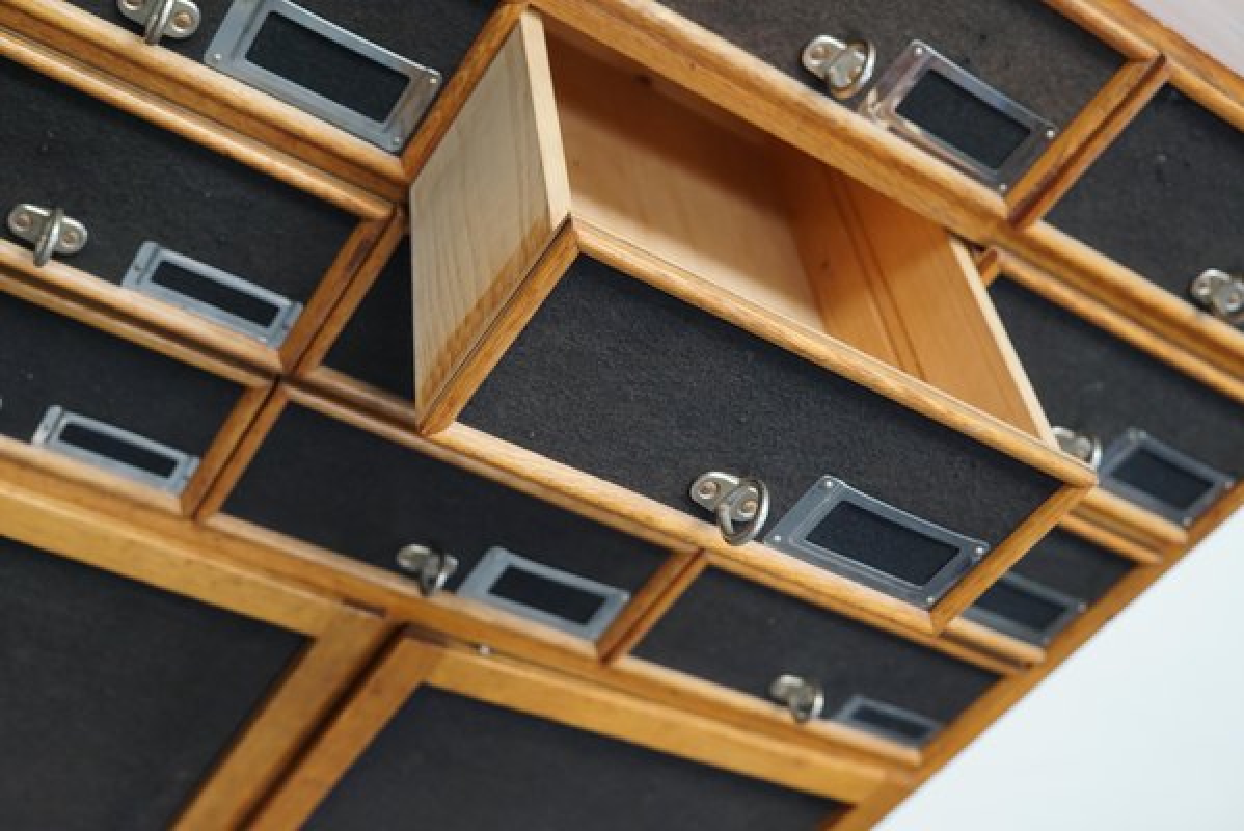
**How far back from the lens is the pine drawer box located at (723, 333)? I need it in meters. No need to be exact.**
roughly 1.03 meters

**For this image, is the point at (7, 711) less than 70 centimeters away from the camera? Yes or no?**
no

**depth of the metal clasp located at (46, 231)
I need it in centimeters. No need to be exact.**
roughly 110 centimeters

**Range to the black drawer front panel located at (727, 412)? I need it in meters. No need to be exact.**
roughly 1.05 meters

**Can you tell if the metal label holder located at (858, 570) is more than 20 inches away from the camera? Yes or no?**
yes

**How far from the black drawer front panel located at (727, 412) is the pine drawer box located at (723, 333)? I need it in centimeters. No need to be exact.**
roughly 4 centimeters

